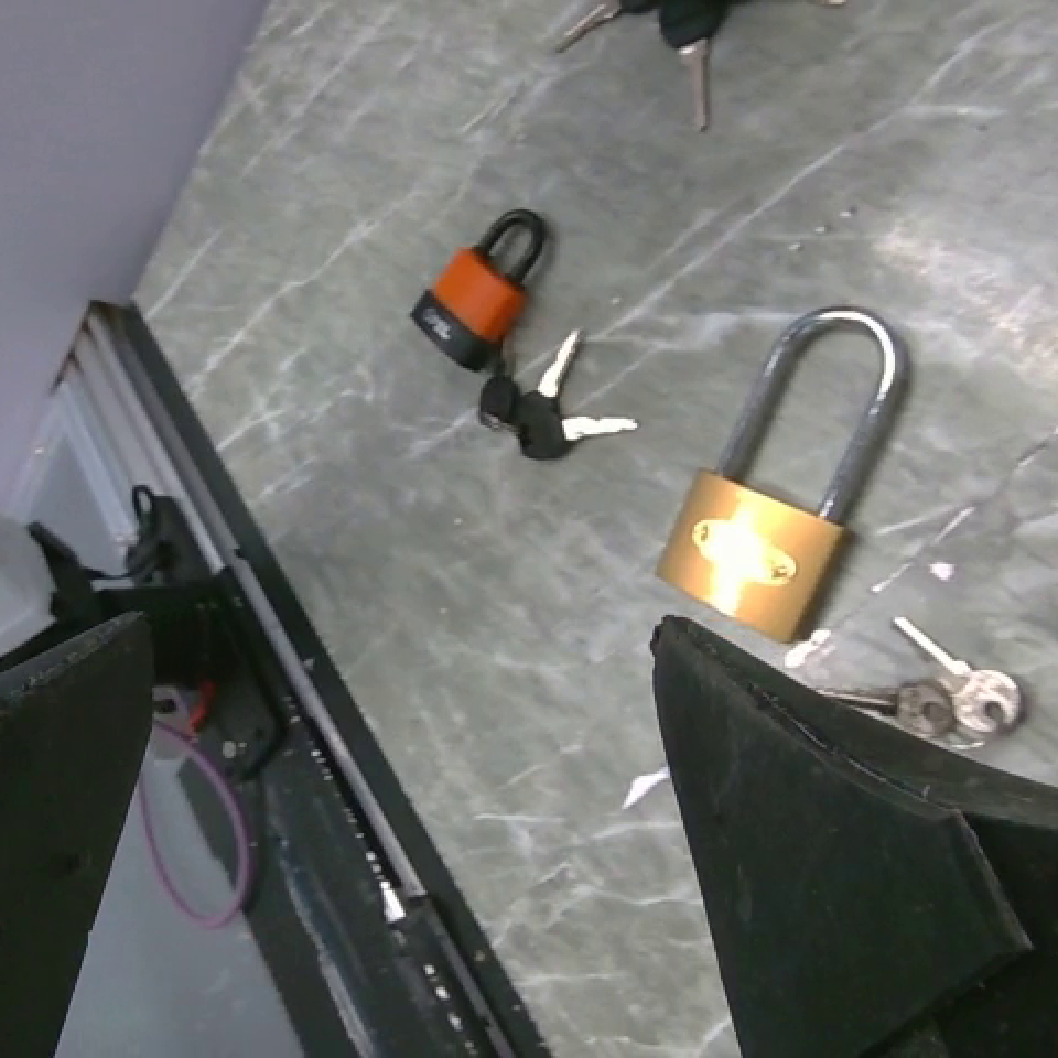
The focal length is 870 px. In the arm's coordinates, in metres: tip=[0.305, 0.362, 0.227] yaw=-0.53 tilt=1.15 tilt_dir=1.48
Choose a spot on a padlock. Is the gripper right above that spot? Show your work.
Padlock: pixel (743, 552)
Going straight down, the gripper lands at: (840, 622)
Error right in the image ≈ -0.026 m
Error up in the image ≈ 0.025 m
Image right, in the arm's axes = (cos(yaw), sin(yaw)) = (cos(-0.53), sin(-0.53)) = (0.863, -0.506)
Image up, in the arm's axes = (-sin(yaw), cos(yaw)) = (0.506, 0.863)
Move = error right × image right + error up × image up = -0.026 × (0.863, -0.506) + 0.025 × (0.506, 0.863) = (-0.010, 0.035) m
New position = tip + move = (0.305, 0.362) + (-0.010, 0.035) = (0.295, 0.397) m
Length of the move = √((-0.010)² + 0.035²) = 0.036 m
Lined up (within 0.02 m)? 0.036 ≥ 0.02, so no
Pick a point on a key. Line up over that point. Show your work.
Key: pixel (984, 693)
Going straight down, the gripper lands at: (840, 622)
Error right in the image ≈ 0.043 m
Error up in the image ≈ -0.021 m
Image right, in the arm's axes = (cos(yaw), sin(yaw)) = (cos(-0.53), sin(-0.53)) = (0.863, -0.506)
Image up, in the arm's axes = (-sin(yaw), cos(yaw)) = (0.506, 0.863)
Move = error right × image right + error up × image up = 0.043 × (0.863, -0.506) + (-0.021) × (0.506, 0.863) = (0.026, -0.040) m
New position = tip + move = (0.305, 0.362) + (0.026, -0.040) = (0.331, 0.322) m
Length of the move = √(0.026² + (-0.040)²) = 0.048 m
Lined up before the move (within 0.02 m)? 0.048 ≥ 0.02, so no
